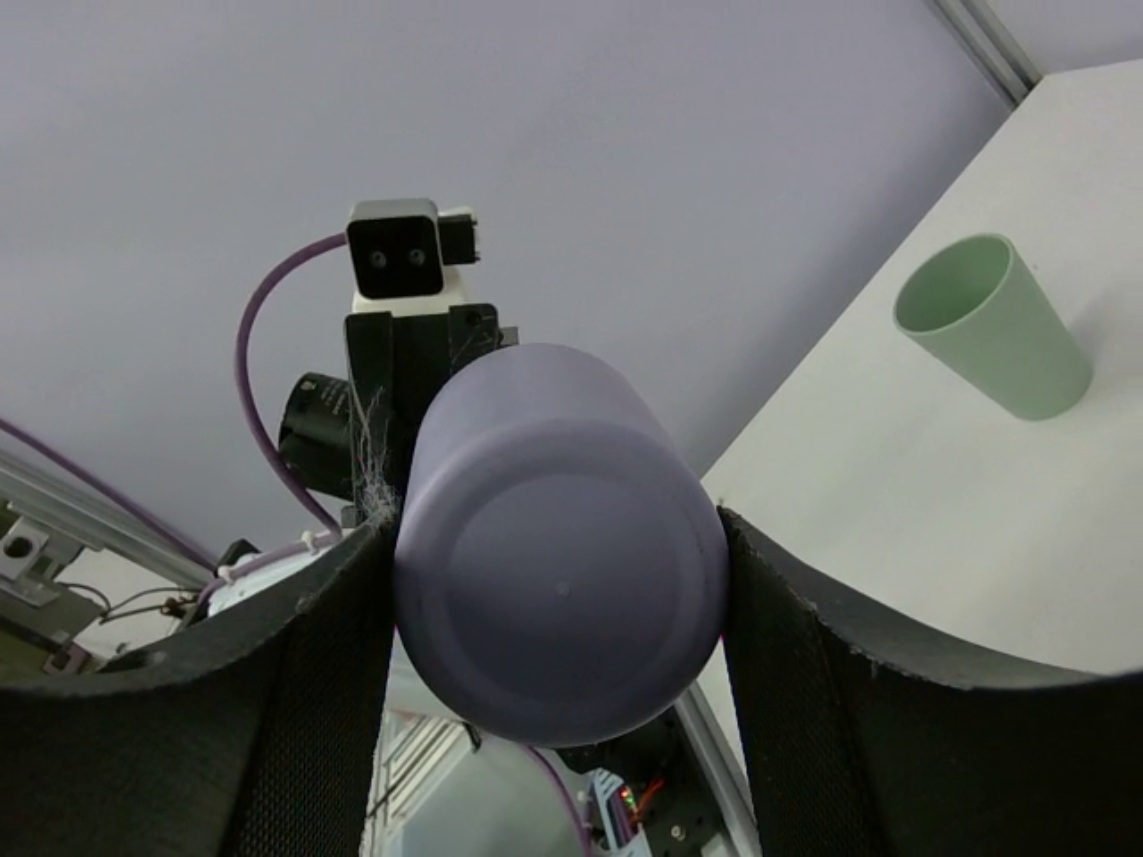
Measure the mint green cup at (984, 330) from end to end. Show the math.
Physical size ≈ 14.1 cm
Edge pixels: (935, 256), (1042, 419)
Size in the image = √((1042 − 935)² + (419 − 256)²) = 195 px
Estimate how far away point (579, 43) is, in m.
0.706
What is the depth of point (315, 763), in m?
0.092
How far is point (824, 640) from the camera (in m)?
0.082
